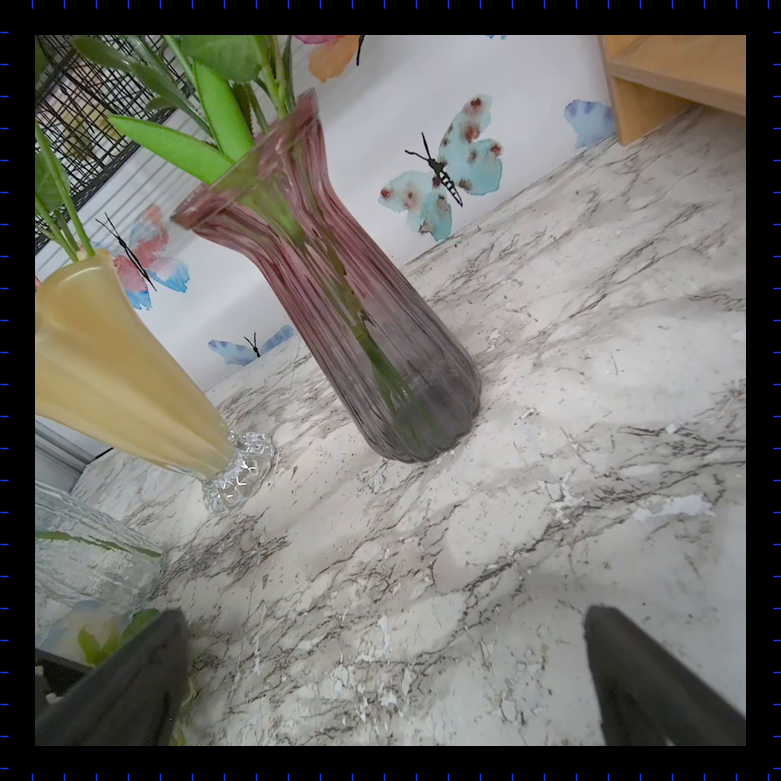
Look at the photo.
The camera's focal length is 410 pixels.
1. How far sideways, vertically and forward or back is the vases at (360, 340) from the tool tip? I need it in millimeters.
left 12 mm, up 6 mm, forward 180 mm
